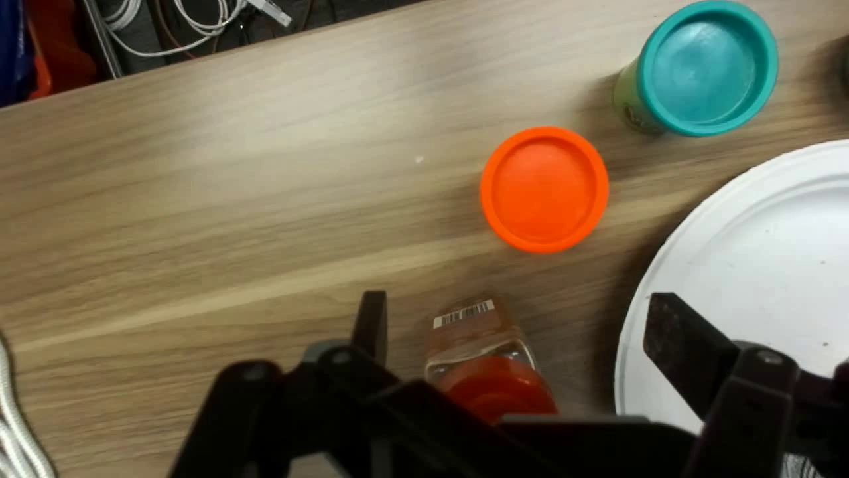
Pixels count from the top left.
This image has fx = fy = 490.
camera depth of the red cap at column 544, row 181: 0.20 m
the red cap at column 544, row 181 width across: 0.05 m
